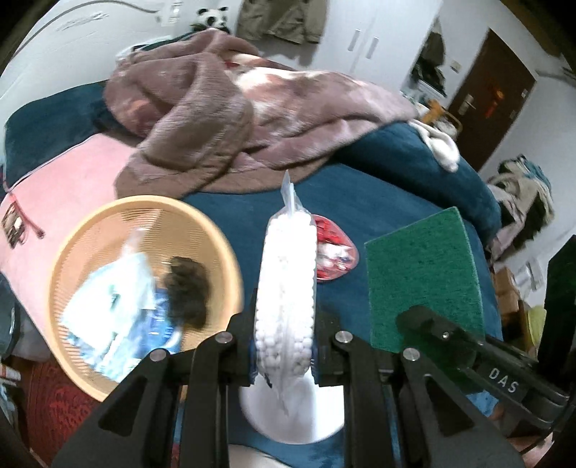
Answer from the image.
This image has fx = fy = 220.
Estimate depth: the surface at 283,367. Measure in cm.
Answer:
8.2 cm
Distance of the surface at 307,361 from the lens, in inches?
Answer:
3.3 in
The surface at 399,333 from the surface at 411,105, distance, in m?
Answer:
1.110 m
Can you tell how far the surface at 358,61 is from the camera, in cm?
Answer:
116.0 cm
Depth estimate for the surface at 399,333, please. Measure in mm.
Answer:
157 mm
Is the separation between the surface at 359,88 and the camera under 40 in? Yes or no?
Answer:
yes
